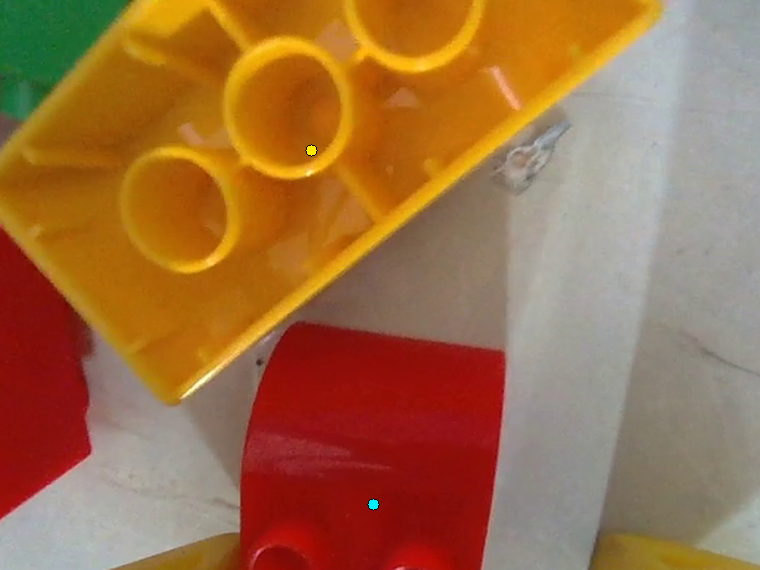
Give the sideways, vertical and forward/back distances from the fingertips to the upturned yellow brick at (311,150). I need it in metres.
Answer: left by 0.013, up by 0.064, back by 0.003
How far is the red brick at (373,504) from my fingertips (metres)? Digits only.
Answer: 0.028
